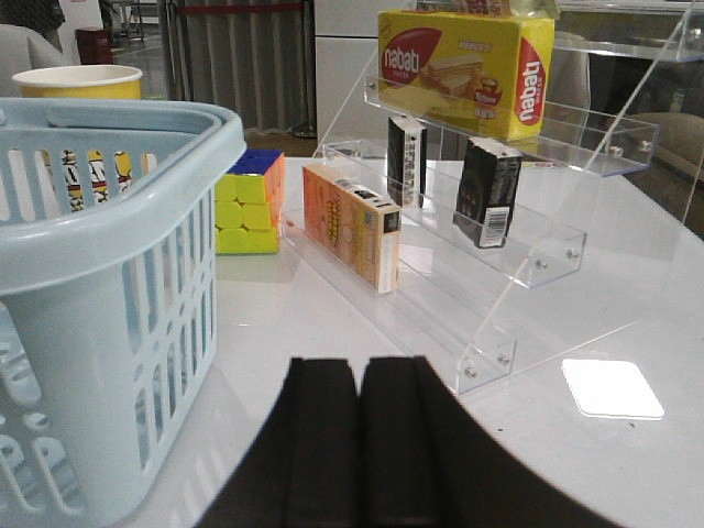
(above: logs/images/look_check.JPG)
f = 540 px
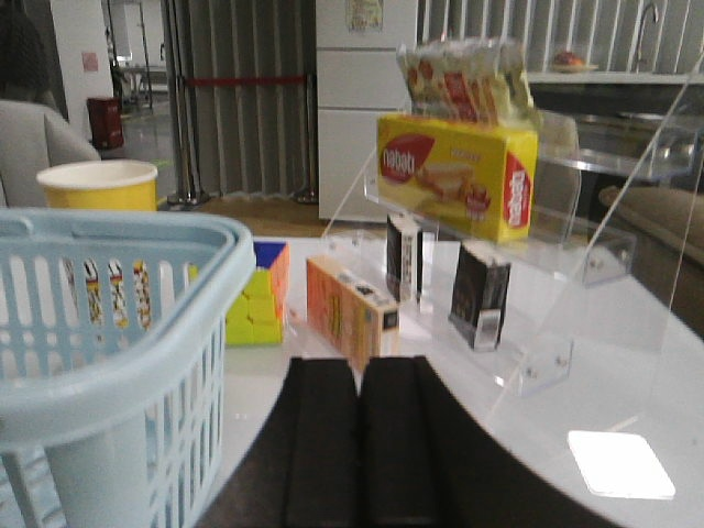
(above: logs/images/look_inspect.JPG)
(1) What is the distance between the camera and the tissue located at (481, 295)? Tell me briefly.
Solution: The camera is 17.0 inches from the tissue located at (481, 295).
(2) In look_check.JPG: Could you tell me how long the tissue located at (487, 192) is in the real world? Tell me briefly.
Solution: It's about 3.2 inches long.
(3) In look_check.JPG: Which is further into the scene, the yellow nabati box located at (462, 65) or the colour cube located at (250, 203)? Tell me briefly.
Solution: Probably the colour cube.
